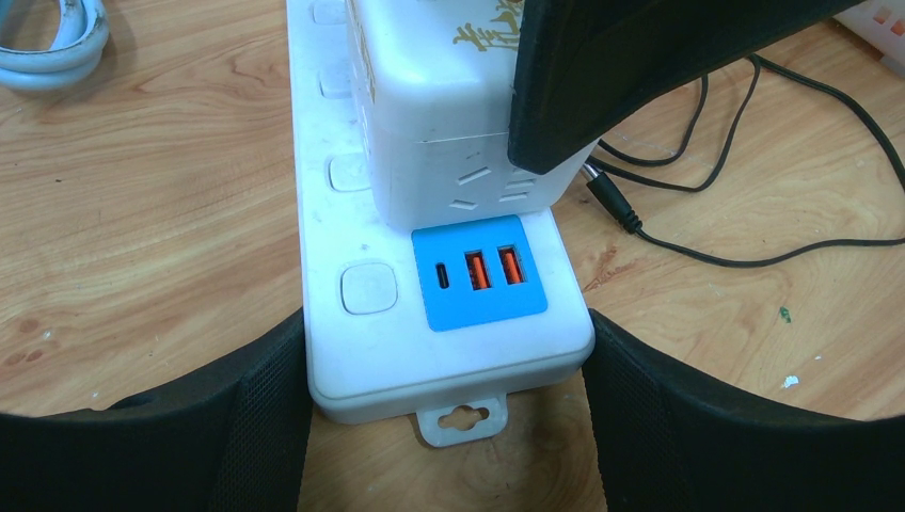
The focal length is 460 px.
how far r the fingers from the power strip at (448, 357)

Around 3.1 centimetres, I'd say.

